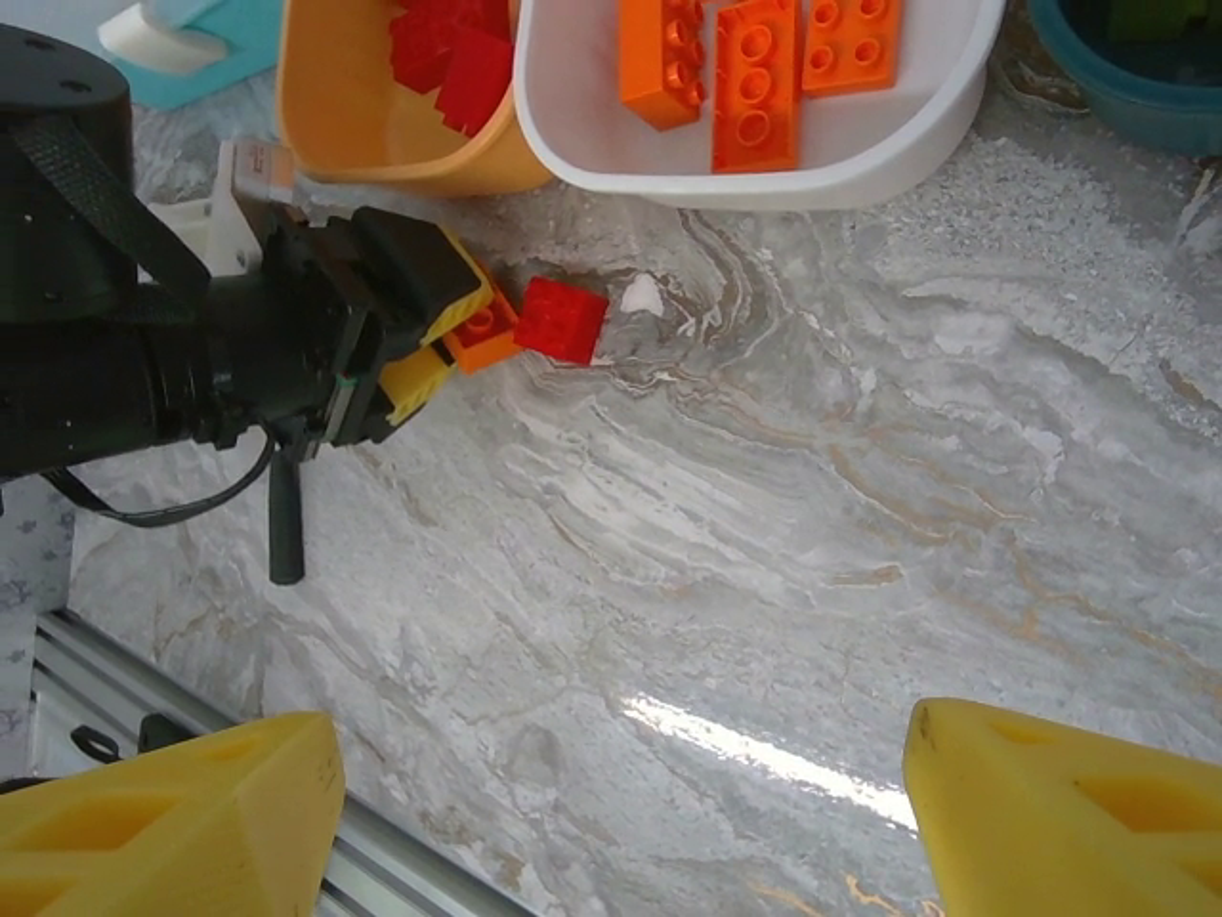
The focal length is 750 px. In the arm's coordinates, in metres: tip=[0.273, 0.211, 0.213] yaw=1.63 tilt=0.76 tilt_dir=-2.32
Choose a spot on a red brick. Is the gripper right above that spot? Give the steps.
Red brick: at (566, 319)
Going straight down, the gripper lands at: (932, 591)
Offset right in the picture ~ -0.140 m
Offset up in the picture ~ 0.113 m
Picture right, in the arm's axes = (cos(yaw), sin(yaw)) = (cos(1.63), sin(1.63)) = (-0.059, 0.998)
Picture up, in the arm's axes = (-sin(yaw), cos(yaw)) = (-0.998, -0.059)
Move = offset right * picture right + offset up * picture up = -0.140 * (-0.059, 0.998) + 0.113 * (-0.998, -0.059) = (-0.105, -0.146) m
Goal = tip + move = (0.273, 0.211) + (-0.105, -0.146) = (0.168, 0.065) m
Distance to move = sqrt((-0.105)**2 + (-0.146)**2) = 0.180 m
Lined up (within 0.02 m)? 0.180 >= 0.02, so no
